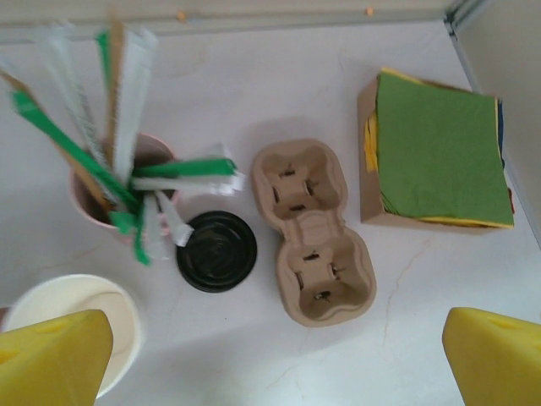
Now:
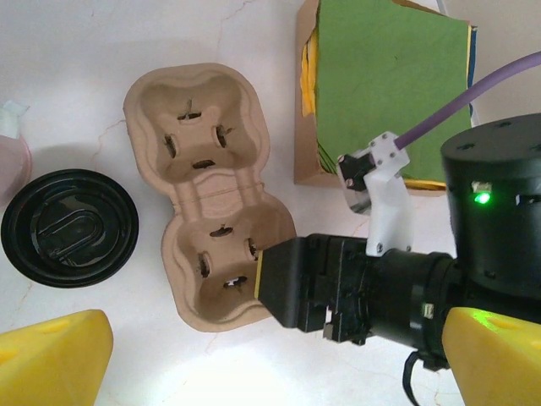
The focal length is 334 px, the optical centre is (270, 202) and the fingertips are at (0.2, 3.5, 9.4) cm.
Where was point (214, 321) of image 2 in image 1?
[313, 319]
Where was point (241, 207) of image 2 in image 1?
[329, 238]
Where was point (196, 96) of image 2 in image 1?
[294, 160]
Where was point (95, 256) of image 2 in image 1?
[228, 271]
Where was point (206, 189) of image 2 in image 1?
[306, 224]
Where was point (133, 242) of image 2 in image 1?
[253, 261]
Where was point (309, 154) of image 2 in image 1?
[374, 200]
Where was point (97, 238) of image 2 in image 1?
[228, 258]
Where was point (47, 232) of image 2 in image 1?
[198, 253]
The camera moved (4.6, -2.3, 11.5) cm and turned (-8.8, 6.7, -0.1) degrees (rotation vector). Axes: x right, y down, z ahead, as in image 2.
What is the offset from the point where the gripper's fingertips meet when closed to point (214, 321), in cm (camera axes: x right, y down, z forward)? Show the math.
Same point in image 1: (313, 319)
Lens distortion: small
Corrected for the turn = (313, 319) rotated by (8.8, -6.7, 0.1) degrees = (273, 263)
Shift in x = 273 − 214 = 59 px
Pixels from centre = 273 − 270 = 3 px
Depth = (focal length × move right − pixels from centre × move ahead) ÷ shift = (334 × 4.6 − 3 × 11.5) ÷ 59 = (1536.4 − 34.5) ÷ 59 = 1501.9 ÷ 59 = 25.5 cm
Right of the camera = (x − centre x) × depth ÷ focal length = (214 − 270) × 25.5 ÷ 334 = -4.3 cm
Down from the camera = (y − centre y) × depth ÷ focal length = (321 − 202) × 25.5 ÷ 334 = 9.1 cm
From the fingertips = (right, down, depth) − fingertips = (-4.3, 9.1, 25.5) − (0.2, 3.5, 9.4) = (-4.5, 5.6, 16.1) cm
Between the fingers? no
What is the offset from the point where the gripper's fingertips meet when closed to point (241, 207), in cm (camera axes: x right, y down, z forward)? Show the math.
Same point in image 1: (329, 238)
Lens distortion: small
Corrected for the turn = (329, 238) rotated by (8.8, -6.7, 0.1) degrees = (289, 186)
Shift in x = 289 − 241 = 48 px
Pixels from centre = 289 − 270 = 19 px
Depth = (focal length × move right − pixels from centre × move ahead) ÷ shift = (334 × 4.6 − 19 × 11.5) ÷ 48 = (1536.4 − 218.5) ÷ 48 = 1317.9 ÷ 48 = 27.5 cm
Right of the camera = (x − centre x) × depth ÷ focal length = (241 − 270) × 27.5 ÷ 334 = -2.4 cm
Down from the camera = (y − centre y) × depth ÷ focal length = (207 − 202) × 27.5 ÷ 334 = 0.4 cm
From the fingertips = (right, down, depth) − fingertips = (-2.4, 0.4, 27.5) − (0.2, 3.5, 9.4) = (-2.6, -3.1, 18.1) cm
Between the fingers? no
